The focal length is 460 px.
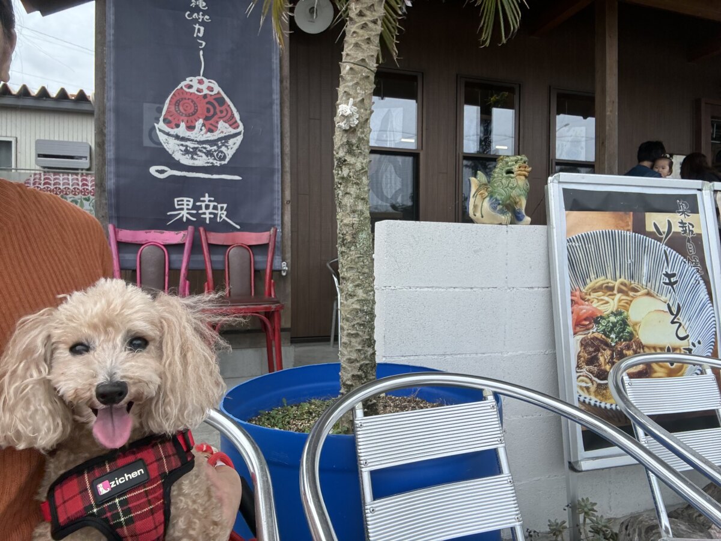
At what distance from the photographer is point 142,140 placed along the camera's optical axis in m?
3.51

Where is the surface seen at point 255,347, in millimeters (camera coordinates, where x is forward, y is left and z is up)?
(3996, 909, -661)

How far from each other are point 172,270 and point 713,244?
3.62 metres

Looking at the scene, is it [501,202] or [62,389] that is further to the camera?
[501,202]

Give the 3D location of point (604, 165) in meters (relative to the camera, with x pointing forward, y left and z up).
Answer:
(4.27, -2.25, 0.97)

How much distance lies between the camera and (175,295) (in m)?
1.13

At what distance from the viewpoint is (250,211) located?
3.75m

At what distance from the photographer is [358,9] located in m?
1.44

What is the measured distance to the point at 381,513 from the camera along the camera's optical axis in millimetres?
1176

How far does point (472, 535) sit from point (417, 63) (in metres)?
4.86

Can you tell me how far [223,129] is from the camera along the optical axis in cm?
364

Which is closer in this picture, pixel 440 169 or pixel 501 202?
pixel 501 202

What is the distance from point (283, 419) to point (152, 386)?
91cm

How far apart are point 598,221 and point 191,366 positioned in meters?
2.20

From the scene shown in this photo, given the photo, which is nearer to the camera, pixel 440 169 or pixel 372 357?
pixel 372 357

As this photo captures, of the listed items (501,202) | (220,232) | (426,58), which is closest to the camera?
(501,202)

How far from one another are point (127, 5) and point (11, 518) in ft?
12.3

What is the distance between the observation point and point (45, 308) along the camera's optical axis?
33.6 inches

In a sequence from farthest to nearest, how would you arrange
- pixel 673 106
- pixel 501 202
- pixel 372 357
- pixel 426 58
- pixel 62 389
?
pixel 673 106
pixel 426 58
pixel 501 202
pixel 372 357
pixel 62 389

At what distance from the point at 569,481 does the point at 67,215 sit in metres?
2.44

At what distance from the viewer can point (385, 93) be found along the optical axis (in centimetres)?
510

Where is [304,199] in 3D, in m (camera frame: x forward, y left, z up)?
(4.82, 0.58, 0.73)

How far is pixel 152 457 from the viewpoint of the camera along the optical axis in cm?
85
